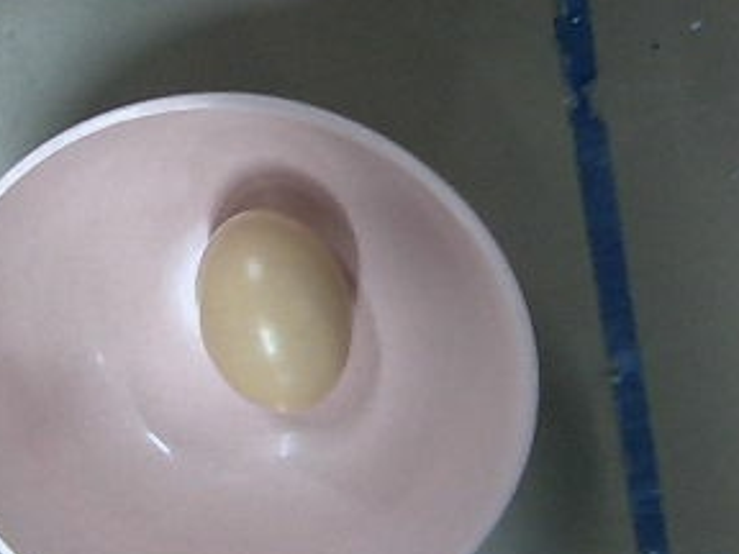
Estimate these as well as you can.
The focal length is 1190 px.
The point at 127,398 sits 34 cm from the camera.
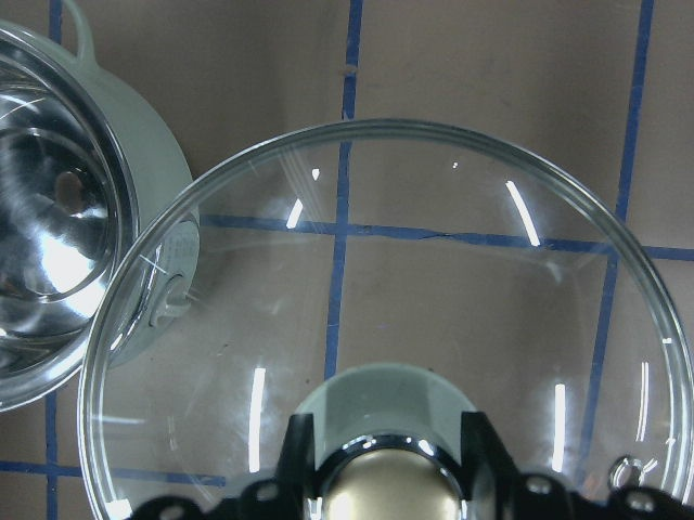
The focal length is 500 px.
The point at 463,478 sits 14 cm from the camera.
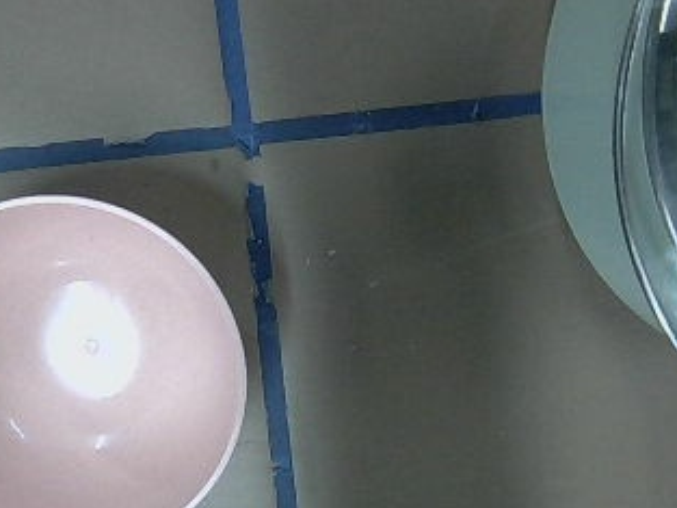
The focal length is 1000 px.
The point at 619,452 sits 48 cm from the camera.
